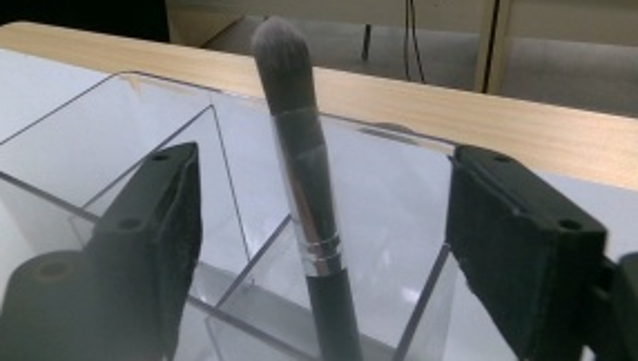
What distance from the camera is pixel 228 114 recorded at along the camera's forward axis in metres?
0.16

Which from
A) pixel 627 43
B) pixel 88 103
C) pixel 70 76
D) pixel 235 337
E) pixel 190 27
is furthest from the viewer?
pixel 190 27

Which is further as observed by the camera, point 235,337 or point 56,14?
point 56,14

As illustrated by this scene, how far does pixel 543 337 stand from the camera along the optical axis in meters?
0.08

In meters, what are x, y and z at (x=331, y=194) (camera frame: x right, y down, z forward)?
(0.003, 0.004, 0.133)

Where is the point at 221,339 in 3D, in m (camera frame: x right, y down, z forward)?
(-0.023, 0.038, 0.116)

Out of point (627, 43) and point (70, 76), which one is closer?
point (70, 76)

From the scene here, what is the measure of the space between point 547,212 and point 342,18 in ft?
4.85

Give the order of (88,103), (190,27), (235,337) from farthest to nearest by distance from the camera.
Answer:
(190,27) > (88,103) > (235,337)

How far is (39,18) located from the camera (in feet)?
3.14

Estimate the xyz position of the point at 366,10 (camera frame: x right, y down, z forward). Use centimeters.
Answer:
(14.0, -50.5, 141.5)

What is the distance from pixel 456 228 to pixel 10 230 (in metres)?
0.25

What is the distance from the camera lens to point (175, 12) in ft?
5.62

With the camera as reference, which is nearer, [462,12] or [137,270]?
[137,270]

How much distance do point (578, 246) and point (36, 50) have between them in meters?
0.58

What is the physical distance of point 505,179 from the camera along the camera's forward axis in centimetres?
8.8

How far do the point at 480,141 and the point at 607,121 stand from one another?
0.09 metres

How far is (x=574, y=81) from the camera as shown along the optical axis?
1.57 m

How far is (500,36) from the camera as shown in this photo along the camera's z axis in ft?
4.38

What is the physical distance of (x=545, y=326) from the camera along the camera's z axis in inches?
3.05

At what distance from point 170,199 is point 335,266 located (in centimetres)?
6.5

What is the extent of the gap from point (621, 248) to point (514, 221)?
0.579 ft

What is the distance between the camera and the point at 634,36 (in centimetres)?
120.7
